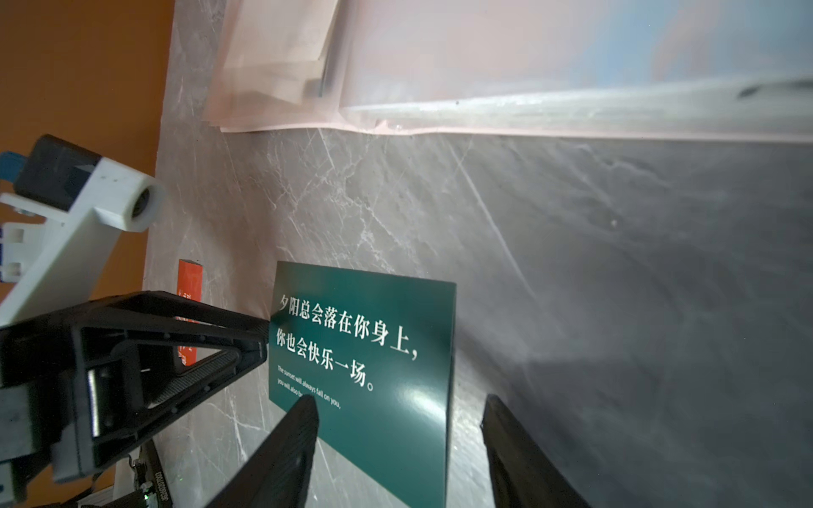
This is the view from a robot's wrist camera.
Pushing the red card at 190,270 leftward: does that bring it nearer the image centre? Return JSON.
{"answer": "no"}
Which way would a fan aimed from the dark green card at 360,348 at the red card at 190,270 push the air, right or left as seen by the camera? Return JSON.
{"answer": "left"}
